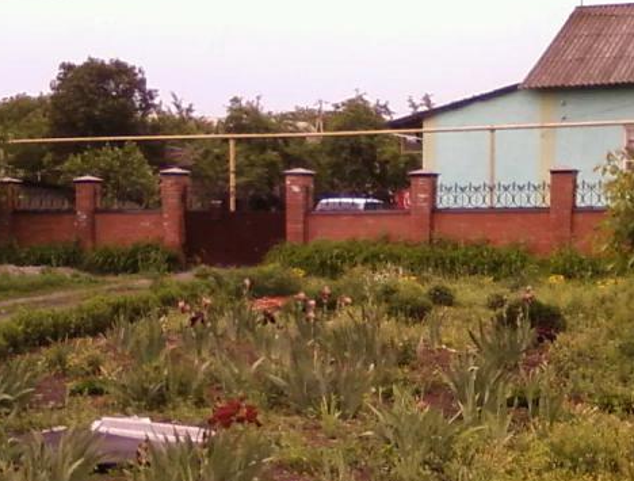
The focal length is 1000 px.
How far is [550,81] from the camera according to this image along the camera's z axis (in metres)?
20.6

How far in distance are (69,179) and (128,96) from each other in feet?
21.6

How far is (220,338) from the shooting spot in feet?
27.6

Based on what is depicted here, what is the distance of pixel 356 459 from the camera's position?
541 cm

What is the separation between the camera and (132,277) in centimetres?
1799

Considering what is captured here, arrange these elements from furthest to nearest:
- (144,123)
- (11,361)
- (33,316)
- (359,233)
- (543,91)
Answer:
(144,123) → (543,91) → (359,233) → (33,316) → (11,361)

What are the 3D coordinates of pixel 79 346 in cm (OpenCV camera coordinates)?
(-215, 96, 919)

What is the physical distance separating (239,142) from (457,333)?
770 inches

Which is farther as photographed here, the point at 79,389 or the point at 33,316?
the point at 33,316

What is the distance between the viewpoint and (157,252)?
62.0 ft

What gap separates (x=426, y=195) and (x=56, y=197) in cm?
1215

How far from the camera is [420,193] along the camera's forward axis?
55.5 ft

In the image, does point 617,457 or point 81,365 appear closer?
point 617,457

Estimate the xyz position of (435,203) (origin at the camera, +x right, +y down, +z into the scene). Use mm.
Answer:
(2021, -624, 17080)

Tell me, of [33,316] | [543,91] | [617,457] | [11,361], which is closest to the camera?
[617,457]

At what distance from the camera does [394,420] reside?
5386 millimetres

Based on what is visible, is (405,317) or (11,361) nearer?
(11,361)

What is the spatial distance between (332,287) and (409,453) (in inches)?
282

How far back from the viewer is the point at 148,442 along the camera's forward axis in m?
4.73

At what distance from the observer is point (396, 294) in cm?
1094

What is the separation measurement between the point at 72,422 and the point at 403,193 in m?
19.9

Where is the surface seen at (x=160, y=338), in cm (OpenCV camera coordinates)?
(-122, 76, 787)

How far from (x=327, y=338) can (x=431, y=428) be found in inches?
103
